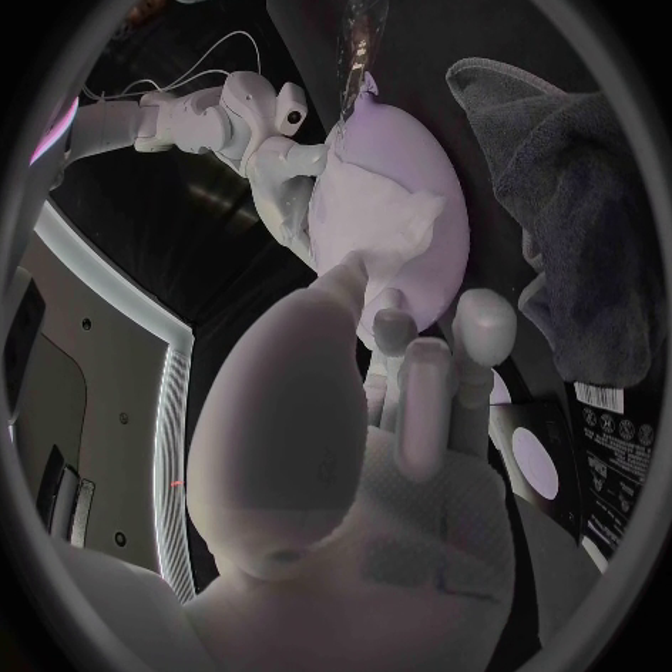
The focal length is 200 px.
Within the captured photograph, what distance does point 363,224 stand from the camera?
4.95 inches

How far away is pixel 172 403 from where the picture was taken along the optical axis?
1.148 metres

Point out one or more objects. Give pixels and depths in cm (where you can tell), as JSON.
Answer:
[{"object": "white sheet face mask", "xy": [373, 221], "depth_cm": 12.1}, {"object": "balloon", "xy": [427, 254]}, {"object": "dark cloth", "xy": [578, 205]}]

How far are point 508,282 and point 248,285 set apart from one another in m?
1.313

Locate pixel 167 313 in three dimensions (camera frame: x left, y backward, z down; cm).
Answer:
(131.9, -117.6, -13.5)

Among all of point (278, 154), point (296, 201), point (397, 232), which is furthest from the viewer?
point (296, 201)

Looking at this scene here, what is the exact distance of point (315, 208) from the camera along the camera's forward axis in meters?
0.156

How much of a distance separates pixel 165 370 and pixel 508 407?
180.4cm

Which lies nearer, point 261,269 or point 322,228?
point 322,228

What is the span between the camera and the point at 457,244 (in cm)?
12.6

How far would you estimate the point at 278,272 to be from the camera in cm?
110.2

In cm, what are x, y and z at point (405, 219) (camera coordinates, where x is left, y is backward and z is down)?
(-4.3, -10.9, -5.8)

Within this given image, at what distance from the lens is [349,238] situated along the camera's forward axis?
13.6 cm

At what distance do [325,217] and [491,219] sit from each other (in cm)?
13.6

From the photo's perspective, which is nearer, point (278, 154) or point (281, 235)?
point (278, 154)

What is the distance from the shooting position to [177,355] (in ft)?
4.096

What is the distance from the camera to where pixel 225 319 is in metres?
1.221

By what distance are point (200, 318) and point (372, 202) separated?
1.736 meters
